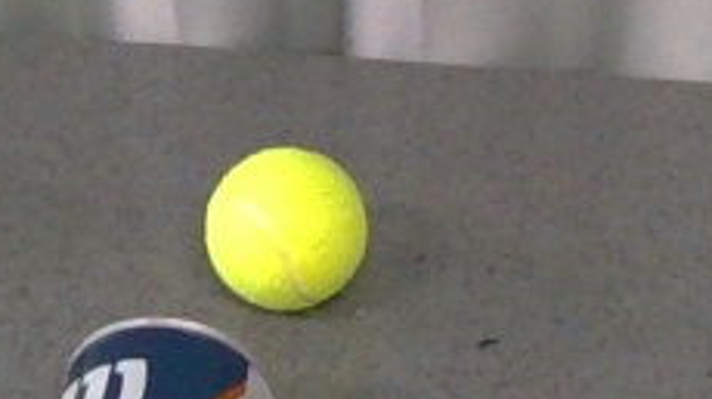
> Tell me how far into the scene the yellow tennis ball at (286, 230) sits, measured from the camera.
506 millimeters.
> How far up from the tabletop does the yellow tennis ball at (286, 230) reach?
63 millimeters.
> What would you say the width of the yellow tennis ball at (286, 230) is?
68 millimeters.
